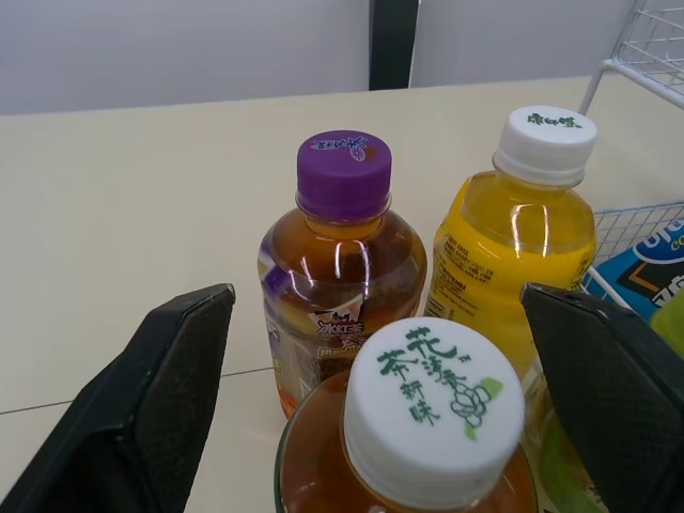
Checking: how far is the squat brown tea bottle near (342,258) from my camera right now? Roughly is fine. Tell me briefly.
0.14 m, roughly.
What's the z-distance of the white-capped tea bottle near (433,413) from the camera? Roughly is fine. Answer in a sentence.
The white-capped tea bottle near (433,413) sits about 0.06 m away.
Can you tell if pixel (204,333) is closer to the camera than the yellow bottle near (523,241)?
yes
